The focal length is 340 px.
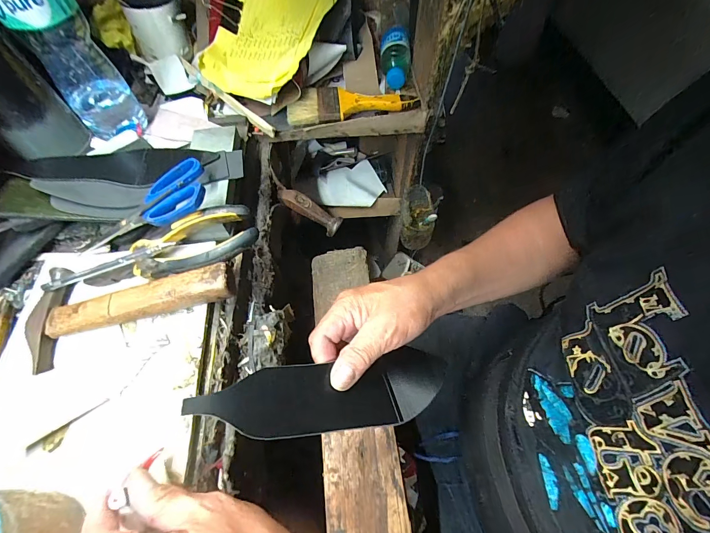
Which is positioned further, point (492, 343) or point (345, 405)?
point (492, 343)

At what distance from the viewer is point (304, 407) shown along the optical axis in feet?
0.852

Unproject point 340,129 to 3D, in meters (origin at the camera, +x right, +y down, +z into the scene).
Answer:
(-0.024, -0.221, 0.544)

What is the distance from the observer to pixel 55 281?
342 millimetres

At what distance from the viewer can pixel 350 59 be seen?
1.914 ft

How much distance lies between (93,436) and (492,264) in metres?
0.398

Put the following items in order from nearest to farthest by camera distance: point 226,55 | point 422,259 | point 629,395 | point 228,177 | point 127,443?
point 629,395 → point 127,443 → point 228,177 → point 226,55 → point 422,259

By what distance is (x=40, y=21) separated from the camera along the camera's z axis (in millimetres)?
357

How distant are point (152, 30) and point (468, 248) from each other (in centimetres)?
61.7

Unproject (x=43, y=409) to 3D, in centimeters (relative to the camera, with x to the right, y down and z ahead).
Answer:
(-27.3, 12.5, 29.5)

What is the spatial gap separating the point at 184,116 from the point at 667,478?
25.89 inches

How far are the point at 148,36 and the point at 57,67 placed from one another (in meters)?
0.201

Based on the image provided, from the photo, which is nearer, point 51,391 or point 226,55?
point 51,391

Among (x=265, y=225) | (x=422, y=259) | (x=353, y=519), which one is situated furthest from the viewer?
(x=422, y=259)

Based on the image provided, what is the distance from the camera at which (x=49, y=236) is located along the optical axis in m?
0.396

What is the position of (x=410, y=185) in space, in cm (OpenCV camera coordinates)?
(12.0, -17.5, 72.6)

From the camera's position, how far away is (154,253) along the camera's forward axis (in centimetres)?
35.4

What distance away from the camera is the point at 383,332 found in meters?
0.281

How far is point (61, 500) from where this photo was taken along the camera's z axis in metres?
0.250

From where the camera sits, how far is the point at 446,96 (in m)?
0.547

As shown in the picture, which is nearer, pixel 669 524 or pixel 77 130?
pixel 669 524

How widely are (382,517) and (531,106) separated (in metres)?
1.097

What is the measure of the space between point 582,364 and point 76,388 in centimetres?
43.8
